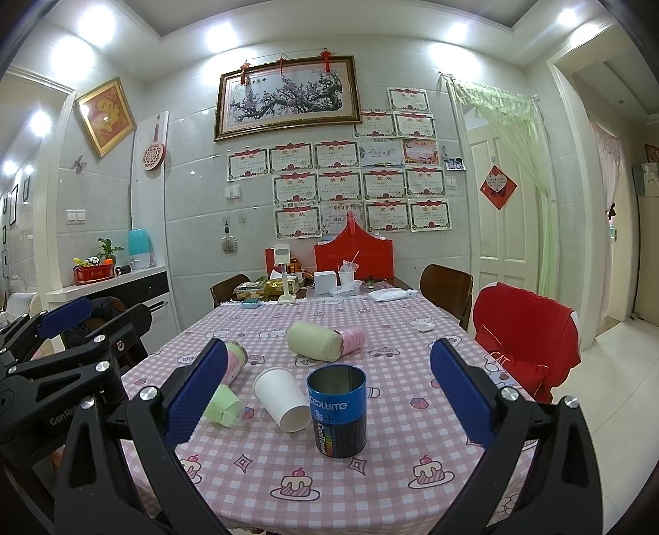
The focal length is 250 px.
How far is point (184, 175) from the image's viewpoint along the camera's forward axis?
1.478 m

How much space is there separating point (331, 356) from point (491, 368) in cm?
32.8

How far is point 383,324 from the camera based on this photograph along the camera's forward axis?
702 millimetres

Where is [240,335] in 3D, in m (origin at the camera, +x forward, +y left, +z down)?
(0.684, 0.249, 0.190)

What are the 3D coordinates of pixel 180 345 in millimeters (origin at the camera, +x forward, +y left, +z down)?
(603, 410, 214)

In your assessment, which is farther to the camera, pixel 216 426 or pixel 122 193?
pixel 122 193

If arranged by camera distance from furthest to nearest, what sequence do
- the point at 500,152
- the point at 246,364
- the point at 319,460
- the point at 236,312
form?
the point at 500,152 → the point at 236,312 → the point at 246,364 → the point at 319,460

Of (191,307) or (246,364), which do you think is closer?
(246,364)

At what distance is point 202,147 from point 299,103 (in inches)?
28.11

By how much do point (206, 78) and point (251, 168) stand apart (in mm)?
944

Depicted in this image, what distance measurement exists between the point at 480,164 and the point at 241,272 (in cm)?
234.4

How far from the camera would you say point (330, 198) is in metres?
1.483

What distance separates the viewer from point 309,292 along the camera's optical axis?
114.6cm

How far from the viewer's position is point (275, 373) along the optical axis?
1.177ft

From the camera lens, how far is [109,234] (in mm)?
1255

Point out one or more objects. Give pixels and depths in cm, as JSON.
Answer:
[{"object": "pale green cup", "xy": [315, 342], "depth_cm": 50.1}, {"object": "small green cup", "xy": [223, 405], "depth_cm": 30.1}, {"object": "red cover", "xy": [527, 333], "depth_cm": 50.8}, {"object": "blue-black tin", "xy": [338, 412], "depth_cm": 23.4}, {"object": "white paper cup", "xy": [282, 405], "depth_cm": 30.3}, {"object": "pink cup", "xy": [354, 338], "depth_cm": 53.8}]

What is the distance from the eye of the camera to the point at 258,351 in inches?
23.03

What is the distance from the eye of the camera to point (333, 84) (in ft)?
4.452
